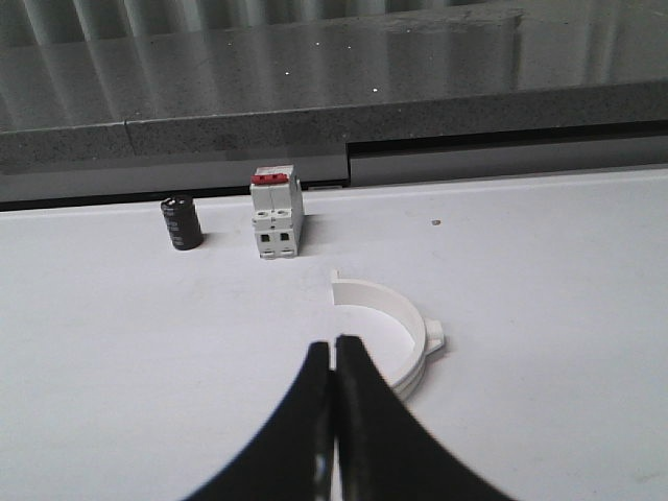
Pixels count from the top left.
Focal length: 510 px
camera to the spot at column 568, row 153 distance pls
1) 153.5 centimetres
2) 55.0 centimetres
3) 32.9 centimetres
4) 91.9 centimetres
2)
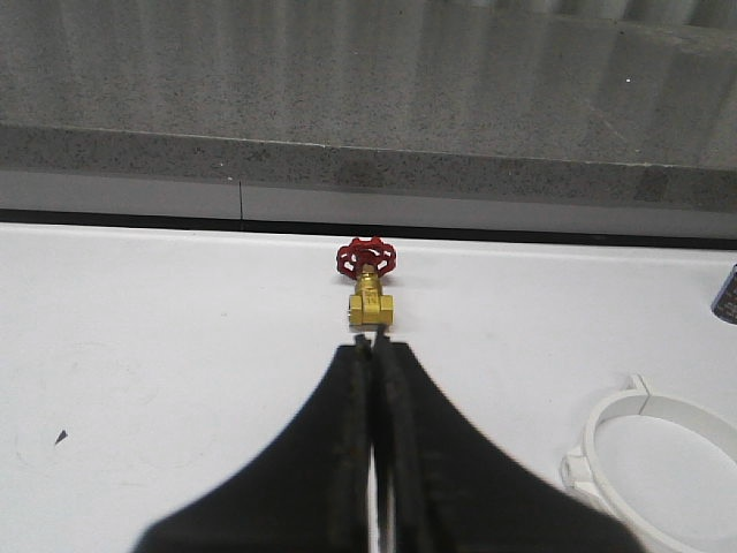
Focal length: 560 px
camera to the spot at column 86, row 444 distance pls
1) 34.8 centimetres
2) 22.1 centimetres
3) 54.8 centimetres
1)
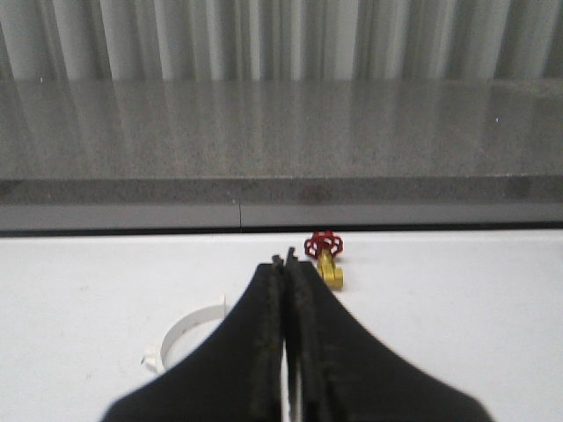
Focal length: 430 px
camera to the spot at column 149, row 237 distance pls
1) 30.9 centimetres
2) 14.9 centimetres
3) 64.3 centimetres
3)
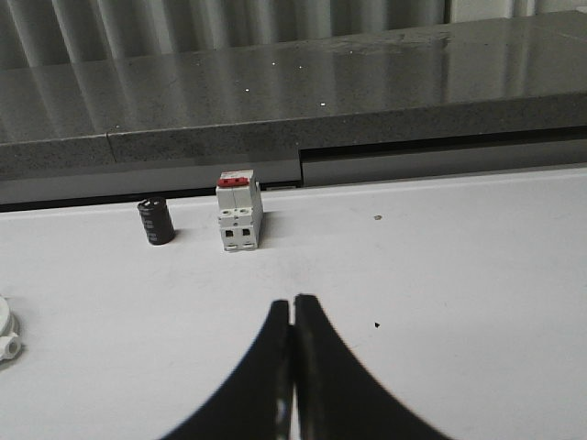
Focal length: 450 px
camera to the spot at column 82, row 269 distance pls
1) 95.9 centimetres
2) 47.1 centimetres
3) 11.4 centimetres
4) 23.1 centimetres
2)
